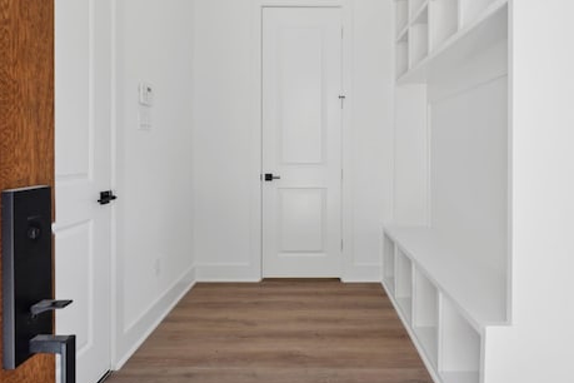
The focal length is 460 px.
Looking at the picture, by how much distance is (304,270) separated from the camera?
391 centimetres

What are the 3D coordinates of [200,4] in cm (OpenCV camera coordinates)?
(-72, -156, 378)

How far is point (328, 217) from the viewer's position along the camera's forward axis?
3.87m

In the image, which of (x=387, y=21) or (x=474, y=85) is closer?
(x=474, y=85)

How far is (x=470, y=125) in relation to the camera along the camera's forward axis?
2468mm

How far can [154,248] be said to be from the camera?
2935 mm

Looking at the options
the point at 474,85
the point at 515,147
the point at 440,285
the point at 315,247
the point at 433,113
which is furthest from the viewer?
the point at 315,247

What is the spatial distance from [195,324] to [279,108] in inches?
72.4

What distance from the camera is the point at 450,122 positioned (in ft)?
9.33

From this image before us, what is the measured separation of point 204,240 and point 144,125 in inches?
58.1

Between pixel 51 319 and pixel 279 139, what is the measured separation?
3.34m

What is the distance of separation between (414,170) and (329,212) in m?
0.79

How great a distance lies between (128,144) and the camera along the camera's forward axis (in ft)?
8.07

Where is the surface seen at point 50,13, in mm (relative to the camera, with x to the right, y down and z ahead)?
(-289, -219, 568)

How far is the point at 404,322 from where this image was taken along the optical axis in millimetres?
2849

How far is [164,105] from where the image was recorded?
3.09 m

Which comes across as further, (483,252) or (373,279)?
(373,279)

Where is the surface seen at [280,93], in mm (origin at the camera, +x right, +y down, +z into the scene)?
(-50, -832, 3823)

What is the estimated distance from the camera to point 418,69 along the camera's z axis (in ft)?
9.52

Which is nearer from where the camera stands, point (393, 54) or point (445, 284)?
point (445, 284)

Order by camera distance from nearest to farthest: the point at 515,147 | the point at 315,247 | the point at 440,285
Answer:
the point at 515,147, the point at 440,285, the point at 315,247

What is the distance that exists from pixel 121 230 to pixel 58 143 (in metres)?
0.73

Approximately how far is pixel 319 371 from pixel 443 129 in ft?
5.73
